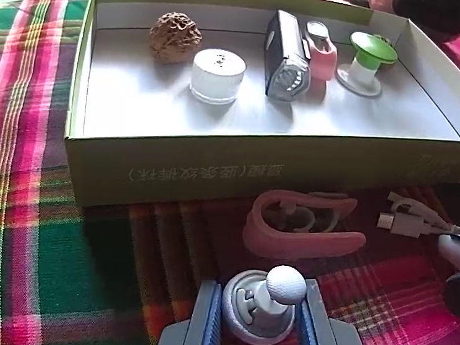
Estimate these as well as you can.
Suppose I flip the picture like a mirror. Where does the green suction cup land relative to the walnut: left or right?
Left
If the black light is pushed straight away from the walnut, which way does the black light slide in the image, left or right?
Right
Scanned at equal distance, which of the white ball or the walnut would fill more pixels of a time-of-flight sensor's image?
The walnut
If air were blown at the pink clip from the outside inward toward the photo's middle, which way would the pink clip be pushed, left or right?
Left
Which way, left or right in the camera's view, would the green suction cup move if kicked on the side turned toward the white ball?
Right
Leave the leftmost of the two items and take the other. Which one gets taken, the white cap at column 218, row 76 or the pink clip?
The pink clip
